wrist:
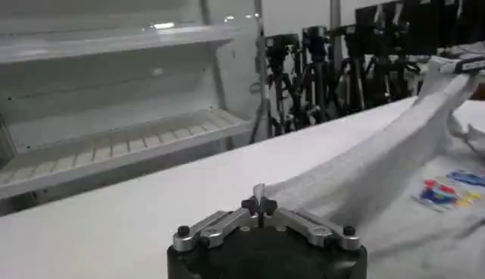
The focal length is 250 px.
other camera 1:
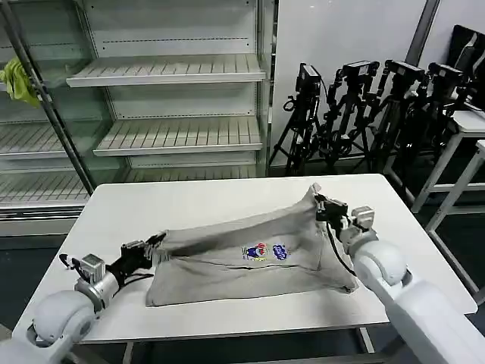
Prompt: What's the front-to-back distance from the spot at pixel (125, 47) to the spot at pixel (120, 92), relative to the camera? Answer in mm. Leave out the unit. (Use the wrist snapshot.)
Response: 341

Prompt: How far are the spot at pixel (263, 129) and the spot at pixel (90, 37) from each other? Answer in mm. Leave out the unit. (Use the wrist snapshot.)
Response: 822

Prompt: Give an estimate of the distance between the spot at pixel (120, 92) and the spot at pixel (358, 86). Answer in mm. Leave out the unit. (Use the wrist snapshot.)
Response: 1235

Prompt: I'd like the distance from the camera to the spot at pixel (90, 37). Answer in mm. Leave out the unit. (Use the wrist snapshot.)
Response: 1043

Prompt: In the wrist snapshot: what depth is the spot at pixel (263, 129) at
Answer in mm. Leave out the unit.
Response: 993

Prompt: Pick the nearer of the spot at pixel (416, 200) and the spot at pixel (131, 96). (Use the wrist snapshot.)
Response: spot at pixel (416, 200)

